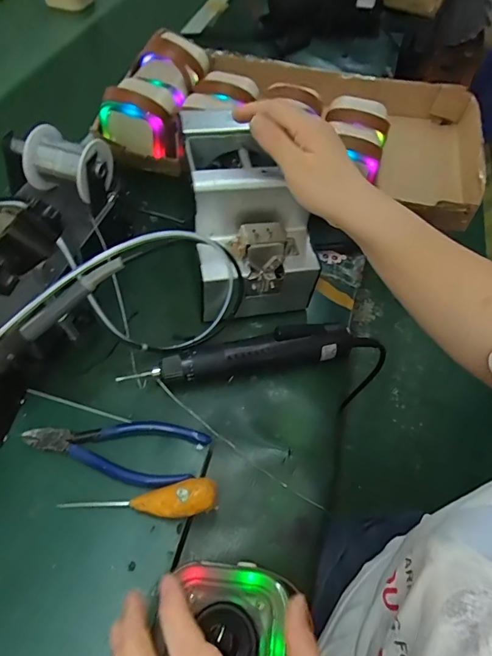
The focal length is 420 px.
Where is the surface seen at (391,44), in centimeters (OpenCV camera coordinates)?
(29.2, -57.0, 84.1)

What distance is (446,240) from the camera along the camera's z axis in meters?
0.378

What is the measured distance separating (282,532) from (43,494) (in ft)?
0.661

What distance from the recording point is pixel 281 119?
1.192 ft

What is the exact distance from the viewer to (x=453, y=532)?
264 millimetres

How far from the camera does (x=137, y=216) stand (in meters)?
0.542

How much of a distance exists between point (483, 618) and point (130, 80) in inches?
26.27

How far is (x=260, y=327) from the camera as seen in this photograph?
0.481 meters

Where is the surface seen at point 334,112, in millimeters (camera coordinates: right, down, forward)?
(120, -291, 566)

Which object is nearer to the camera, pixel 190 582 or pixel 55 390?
pixel 190 582

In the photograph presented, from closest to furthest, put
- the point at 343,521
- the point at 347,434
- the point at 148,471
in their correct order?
the point at 148,471, the point at 343,521, the point at 347,434

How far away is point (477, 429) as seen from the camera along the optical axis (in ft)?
3.833

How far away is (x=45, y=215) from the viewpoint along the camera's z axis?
0.314 m

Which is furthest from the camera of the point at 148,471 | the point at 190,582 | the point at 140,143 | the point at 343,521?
the point at 140,143

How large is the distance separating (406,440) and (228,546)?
955 mm

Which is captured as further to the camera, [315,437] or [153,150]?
[153,150]

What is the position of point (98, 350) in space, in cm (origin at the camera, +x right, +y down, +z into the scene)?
(-15.5, 2.3, 44.1)

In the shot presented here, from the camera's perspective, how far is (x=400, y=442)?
46.04 inches

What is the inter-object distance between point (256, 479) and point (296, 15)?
34.61 inches

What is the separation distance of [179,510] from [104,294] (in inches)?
8.52

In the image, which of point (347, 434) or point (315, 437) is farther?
point (347, 434)

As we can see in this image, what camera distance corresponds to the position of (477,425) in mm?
1173

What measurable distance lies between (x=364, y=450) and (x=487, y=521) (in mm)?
941
